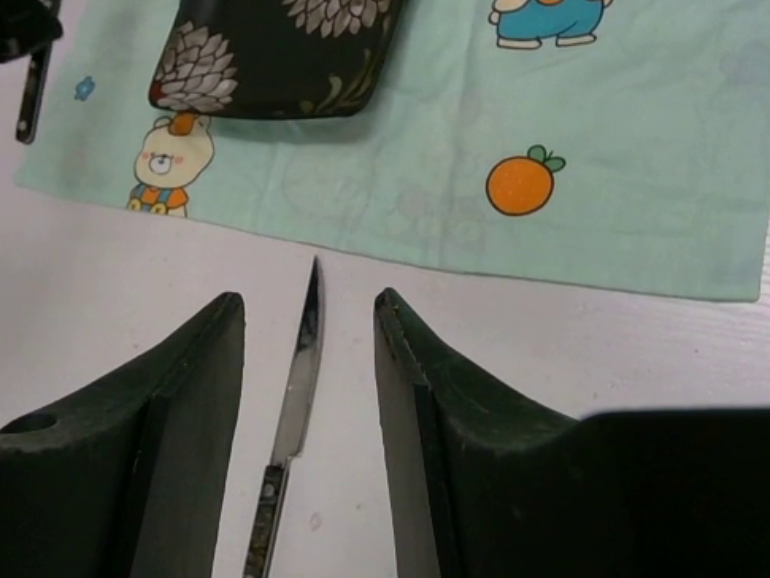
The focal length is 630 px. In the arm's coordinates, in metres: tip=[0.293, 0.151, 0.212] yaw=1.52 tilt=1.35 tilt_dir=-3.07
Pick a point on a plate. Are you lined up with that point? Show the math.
Plate: pixel (292, 0)
Where the gripper would land, going straight down: (515, 408)
Offset right in the image ≈ -0.113 m
Offset up in the image ≈ 0.291 m
Image right, in the arm's axes = (cos(yaw), sin(yaw)) = (cos(1.52), sin(1.52)) = (0.051, 0.999)
Image up, in the arm's axes = (-sin(yaw), cos(yaw)) = (-0.999, 0.051)
Move = offset right * image right + offset up * image up = -0.113 * (0.051, 0.999) + 0.291 * (-0.999, 0.051) = (-0.296, -0.098) m
Goal = tip + move = (0.293, 0.151) + (-0.296, -0.098) = (-0.003, 0.053) m
Length of the move = sqrt((-0.296)^2 + (-0.098)^2) = 0.312 m
Lined up (within 0.02 m)? 0.312 >= 0.02, so no
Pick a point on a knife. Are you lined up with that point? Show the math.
Knife: pixel (297, 405)
Where the gripper would land, going straight down: (515, 408)
Offset right in the image ≈ -0.120 m
Offset up in the image ≈ 0.012 m
Image right, in the arm's axes = (cos(yaw), sin(yaw)) = (cos(1.52), sin(1.52)) = (0.051, 0.999)
Image up, in the arm's axes = (-sin(yaw), cos(yaw)) = (-0.999, 0.051)
Move = offset right * image right + offset up * image up = -0.120 * (0.051, 0.999) + 0.012 * (-0.999, 0.051) = (-0.018, -0.119) m
Goal = tip + move = (0.293, 0.151) + (-0.018, -0.119) = (0.275, 0.032) m
Length of the move = sqrt((-0.018)^2 + (-0.119)^2) = 0.120 m
Lined up (within 0.02 m)? 0.120 >= 0.02, so no
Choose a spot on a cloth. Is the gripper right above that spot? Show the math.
Cloth: pixel (569, 124)
Where the gripper would land, going straight down: (515, 408)
Offset right in the image ≈ 0.050 m
Offset up in the image ≈ 0.138 m
Image right, in the arm's axes = (cos(yaw), sin(yaw)) = (cos(1.52), sin(1.52)) = (0.051, 0.999)
Image up, in the arm's axes = (-sin(yaw), cos(yaw)) = (-0.999, 0.051)
Move = offset right * image right + offset up * image up = 0.050 * (0.051, 0.999) + 0.138 * (-0.999, 0.051) = (-0.135, 0.057) m
Goal = tip + move = (0.293, 0.151) + (-0.135, 0.057) = (0.158, 0.208) m
Length of the move = sqrt((-0.135)^2 + 0.057^2) = 0.147 m
Lined up (within 0.02 m)? 0.147 >= 0.02, so no
